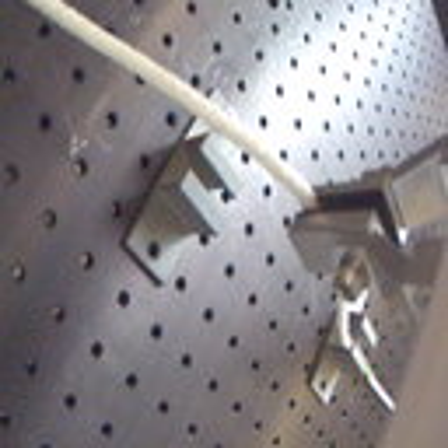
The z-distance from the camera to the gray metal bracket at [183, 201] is 17.8cm.
